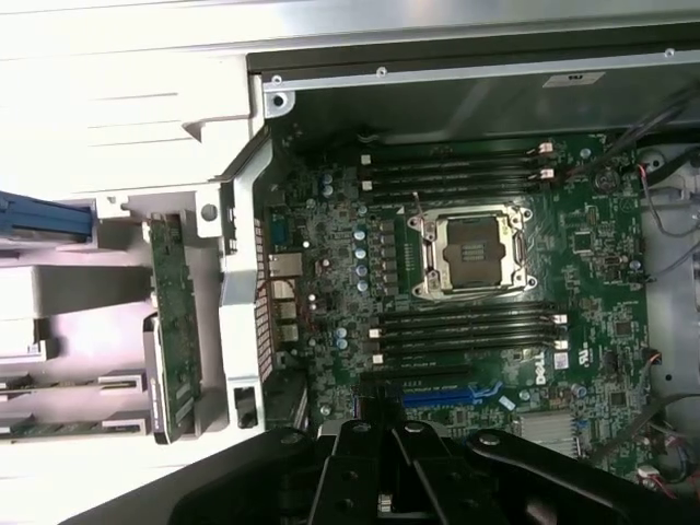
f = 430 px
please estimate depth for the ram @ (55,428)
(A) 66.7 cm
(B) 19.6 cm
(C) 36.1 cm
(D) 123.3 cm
C
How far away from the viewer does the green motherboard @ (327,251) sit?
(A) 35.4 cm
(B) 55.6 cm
A
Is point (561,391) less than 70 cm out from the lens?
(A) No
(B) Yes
B
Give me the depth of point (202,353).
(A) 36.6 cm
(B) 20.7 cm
A
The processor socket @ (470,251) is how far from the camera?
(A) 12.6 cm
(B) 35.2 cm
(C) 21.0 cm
B
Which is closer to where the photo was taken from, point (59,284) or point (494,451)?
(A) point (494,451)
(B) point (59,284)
A
